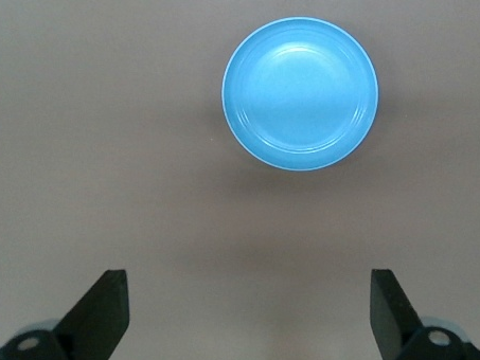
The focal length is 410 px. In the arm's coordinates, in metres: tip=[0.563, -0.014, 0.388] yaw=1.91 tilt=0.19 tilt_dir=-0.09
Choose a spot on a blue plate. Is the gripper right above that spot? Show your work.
Blue plate: at (300, 81)
Where the gripper would land: (292, 93)
Offset right in the picture ≈ 0.011 m
Offset up in the picture ≈ 0.016 m
Picture right, in the arm's axes = (cos(yaw), sin(yaw)) = (cos(1.91), sin(1.91)) = (-0.333, 0.943)
Picture up, in the arm's axes = (-sin(yaw), cos(yaw)) = (-0.943, -0.333)
Move = offset right · picture right + offset up · picture up = 0.011 · (-0.333, 0.943) + 0.016 · (-0.943, -0.333) = (-0.019, 0.005) m
New position = tip + move = (0.563, -0.014) + (-0.019, 0.005) = (0.544, -0.009) m
Distance to move = √((-0.019)² + 0.005²) = 0.01965 m
Lined up (within 0.02 m)? 0.01965 < 0.02, so yes
